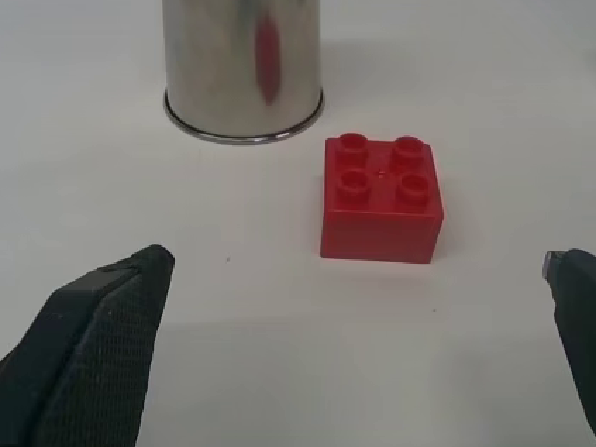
Give an estimate of the distance between the spot at (58, 395) and the spot at (223, 34). Give it in m. Tell me briefly. I'd say 0.138 m.
Who's closer to the camera, the spot at (121, 429) or the spot at (261, 133)? Tell me briefly. The spot at (121, 429) is closer.
Check which of the spot at (274, 413) and the spot at (58, 395) is farther from the camera. Tell me briefly. The spot at (274, 413) is further away.
Can you tell me whether the spot at (223, 34) or the spot at (107, 387) is closer to the camera? Tell me briefly. The spot at (107, 387) is in front.
is the camera less than 0.081 m away from the spot at (317, 322)
Write 1 for yes and 0 for no. 0
how far between the spot at (317, 322) and the spot at (107, 387)
Give it in m. Tell me briefly. My estimate is 0.077 m.
